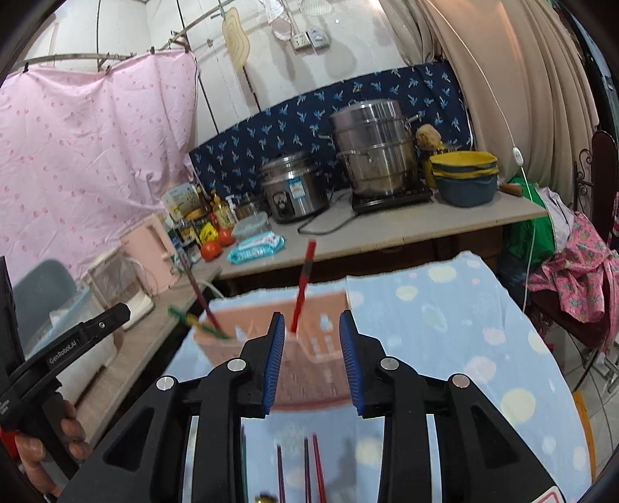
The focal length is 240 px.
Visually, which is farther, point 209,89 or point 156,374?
point 209,89

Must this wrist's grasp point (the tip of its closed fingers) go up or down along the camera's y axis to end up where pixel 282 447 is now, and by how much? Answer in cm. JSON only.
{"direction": "down", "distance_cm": 20.1}

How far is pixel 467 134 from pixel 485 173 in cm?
41.1

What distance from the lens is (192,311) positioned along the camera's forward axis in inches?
23.65

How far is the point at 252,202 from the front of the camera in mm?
1111

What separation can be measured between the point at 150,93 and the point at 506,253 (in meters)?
1.711

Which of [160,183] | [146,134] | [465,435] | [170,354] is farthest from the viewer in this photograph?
[160,183]

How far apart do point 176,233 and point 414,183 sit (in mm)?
1001

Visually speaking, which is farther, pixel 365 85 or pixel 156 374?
pixel 365 85

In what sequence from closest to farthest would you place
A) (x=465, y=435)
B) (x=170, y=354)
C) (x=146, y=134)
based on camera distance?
1. (x=465, y=435)
2. (x=170, y=354)
3. (x=146, y=134)

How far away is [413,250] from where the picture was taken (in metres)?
0.691

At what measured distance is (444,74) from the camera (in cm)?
70.3

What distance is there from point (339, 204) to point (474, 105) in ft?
2.542

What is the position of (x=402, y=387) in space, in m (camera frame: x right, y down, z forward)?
(0.029, 0.040, 0.063)

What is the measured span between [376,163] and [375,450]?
0.737 m

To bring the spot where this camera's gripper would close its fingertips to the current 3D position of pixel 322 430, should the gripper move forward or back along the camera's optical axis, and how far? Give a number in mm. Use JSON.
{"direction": "forward", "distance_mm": 117}

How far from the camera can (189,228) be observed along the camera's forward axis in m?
0.989

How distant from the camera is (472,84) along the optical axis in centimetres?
62.0

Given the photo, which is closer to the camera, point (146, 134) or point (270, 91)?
point (146, 134)

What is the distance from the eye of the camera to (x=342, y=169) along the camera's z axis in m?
1.102

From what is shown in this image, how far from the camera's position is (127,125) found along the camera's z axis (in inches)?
29.27

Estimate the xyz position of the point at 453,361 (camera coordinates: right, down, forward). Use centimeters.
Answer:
(19.6, 14.1, 26.8)

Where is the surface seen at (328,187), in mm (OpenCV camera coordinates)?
(86, -363, 1169)

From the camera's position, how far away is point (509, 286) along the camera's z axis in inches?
27.23

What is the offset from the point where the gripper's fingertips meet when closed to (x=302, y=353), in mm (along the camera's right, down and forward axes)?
(-10, 58, 100)

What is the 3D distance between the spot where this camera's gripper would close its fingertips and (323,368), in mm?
140

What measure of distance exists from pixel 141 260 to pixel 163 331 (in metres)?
0.302
